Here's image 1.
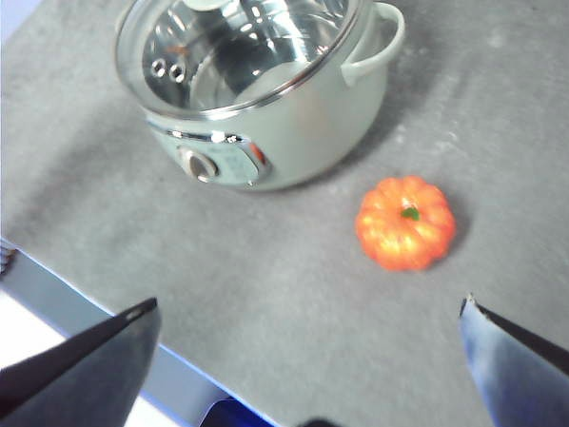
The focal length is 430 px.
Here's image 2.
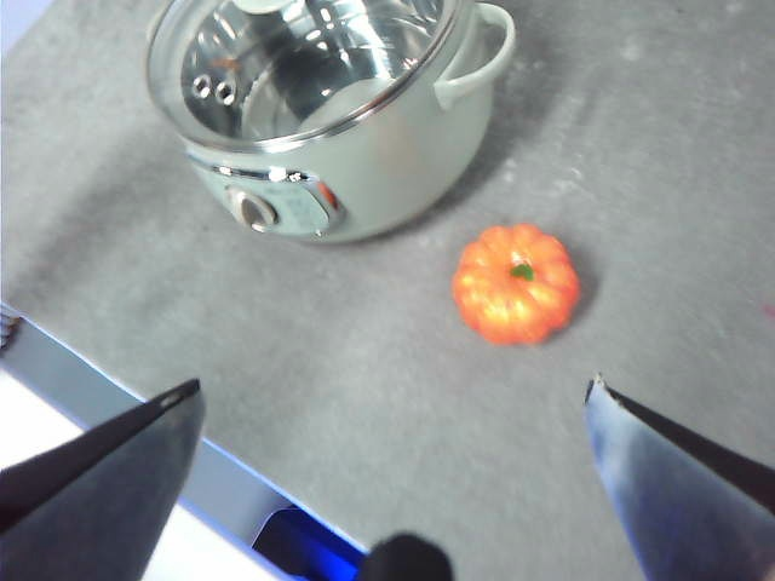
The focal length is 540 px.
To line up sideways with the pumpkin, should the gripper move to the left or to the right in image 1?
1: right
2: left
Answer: 1: right
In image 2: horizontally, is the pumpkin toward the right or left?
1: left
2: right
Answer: 2: right
